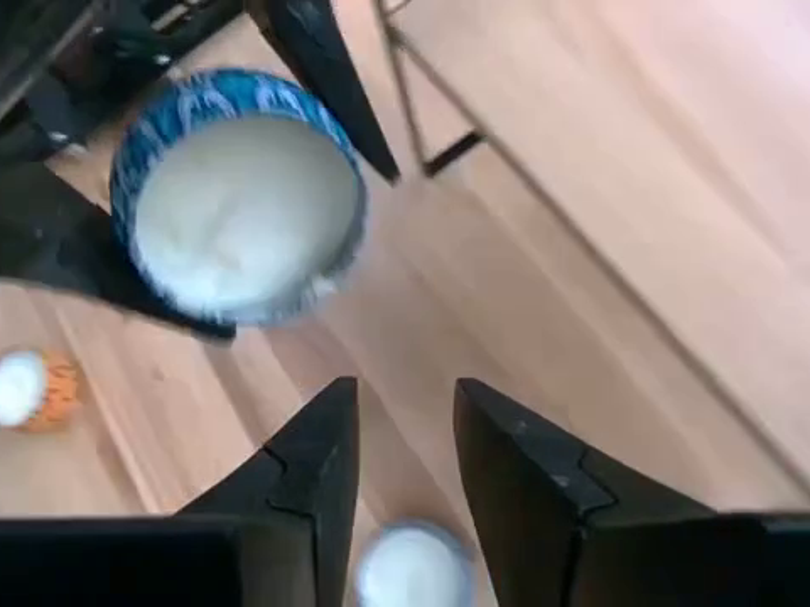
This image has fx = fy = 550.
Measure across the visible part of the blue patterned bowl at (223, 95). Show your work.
Actual size ≈ 5.8 cm
Edges: (138, 269), (338, 127)
Apparent size = √((338 − 138)² + (269 − 127)²) = 245 px
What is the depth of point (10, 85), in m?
0.127
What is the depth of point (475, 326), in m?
0.358
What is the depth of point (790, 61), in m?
0.210
